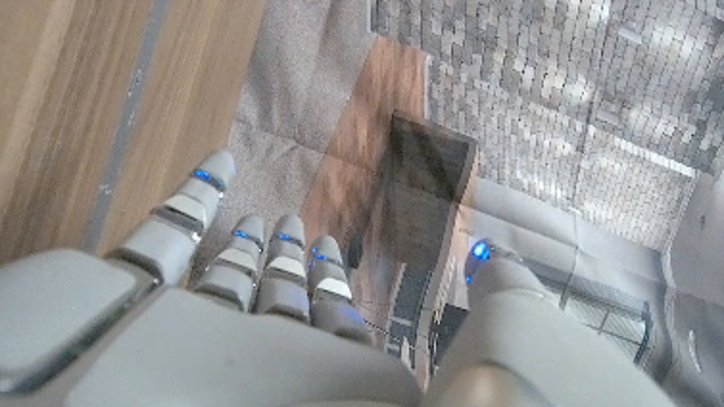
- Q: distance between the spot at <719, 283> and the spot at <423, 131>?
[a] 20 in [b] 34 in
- [a]
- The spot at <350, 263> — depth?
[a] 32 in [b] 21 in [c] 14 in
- [b]
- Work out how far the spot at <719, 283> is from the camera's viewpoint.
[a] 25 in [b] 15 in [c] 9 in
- [a]
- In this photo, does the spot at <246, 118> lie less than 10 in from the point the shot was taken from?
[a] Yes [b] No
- [b]
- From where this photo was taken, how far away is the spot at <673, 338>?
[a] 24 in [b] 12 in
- [a]
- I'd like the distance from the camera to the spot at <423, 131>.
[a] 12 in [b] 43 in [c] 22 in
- [c]
